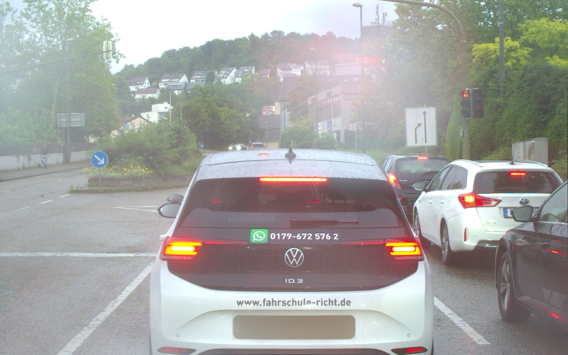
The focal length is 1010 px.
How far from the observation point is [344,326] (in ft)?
18.9

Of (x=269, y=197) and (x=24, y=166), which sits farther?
(x=24, y=166)

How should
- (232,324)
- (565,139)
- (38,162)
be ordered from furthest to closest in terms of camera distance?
(38,162)
(565,139)
(232,324)

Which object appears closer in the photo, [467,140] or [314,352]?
[314,352]

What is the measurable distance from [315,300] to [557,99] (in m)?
24.4

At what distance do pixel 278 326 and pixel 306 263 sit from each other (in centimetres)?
39

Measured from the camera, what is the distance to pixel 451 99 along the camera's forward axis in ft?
143

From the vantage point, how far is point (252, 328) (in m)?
5.62

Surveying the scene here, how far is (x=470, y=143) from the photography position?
111ft

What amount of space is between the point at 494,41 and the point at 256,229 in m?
50.7

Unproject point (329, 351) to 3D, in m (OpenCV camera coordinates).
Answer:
(0.27, 1.00, 5.73)

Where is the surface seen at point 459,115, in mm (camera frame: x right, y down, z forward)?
(7391, -2410, 42239)

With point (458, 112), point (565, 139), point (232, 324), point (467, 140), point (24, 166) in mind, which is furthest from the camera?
point (24, 166)

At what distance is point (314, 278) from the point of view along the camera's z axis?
5743mm

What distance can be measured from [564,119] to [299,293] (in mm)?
23217

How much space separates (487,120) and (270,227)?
1113 inches

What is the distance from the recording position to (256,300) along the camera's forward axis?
225 inches

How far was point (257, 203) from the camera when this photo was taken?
5846 millimetres

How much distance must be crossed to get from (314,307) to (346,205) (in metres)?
0.61

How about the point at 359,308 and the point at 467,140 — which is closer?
the point at 359,308

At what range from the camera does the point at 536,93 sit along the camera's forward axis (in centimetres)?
2983

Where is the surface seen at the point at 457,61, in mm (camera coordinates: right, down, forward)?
(8061, -5132, 46622)

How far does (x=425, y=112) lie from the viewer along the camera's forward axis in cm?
4089
